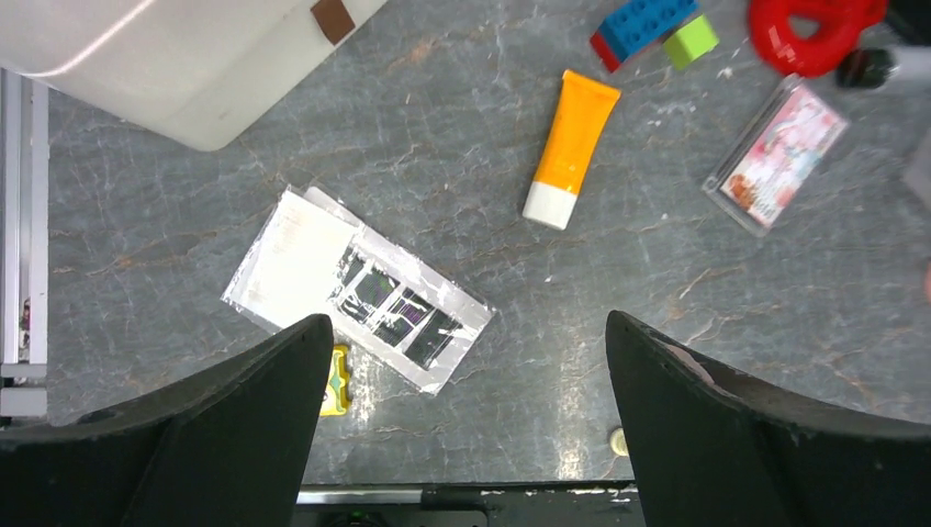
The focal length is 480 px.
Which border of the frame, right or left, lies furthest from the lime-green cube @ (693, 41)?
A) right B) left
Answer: B) left
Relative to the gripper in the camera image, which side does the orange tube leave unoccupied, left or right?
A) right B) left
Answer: B) left
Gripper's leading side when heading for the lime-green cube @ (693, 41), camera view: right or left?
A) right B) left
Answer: A) right
